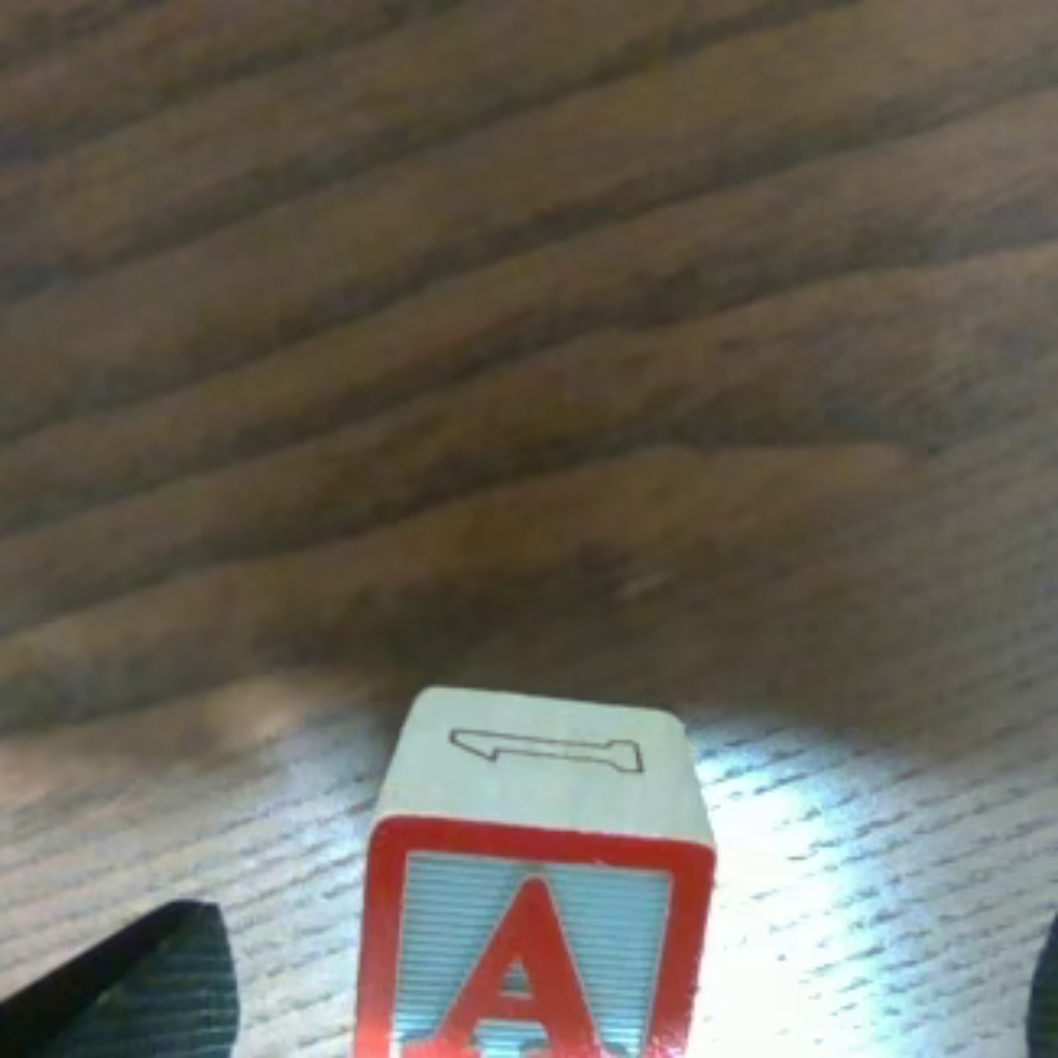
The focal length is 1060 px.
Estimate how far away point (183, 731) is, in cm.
11.6
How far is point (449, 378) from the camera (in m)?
0.11
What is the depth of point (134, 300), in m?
0.10
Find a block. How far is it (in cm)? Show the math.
Location: (540, 861)
Edge pixels: (364, 893), (707, 922)
Apparent size = √((707 - 364)² + (922 - 893)²) = 344 px
Real size ≈ 2.9 cm
Depth = focal length · real size / apparent size = 1060 · 2.9 / 344 = 8.9 cm
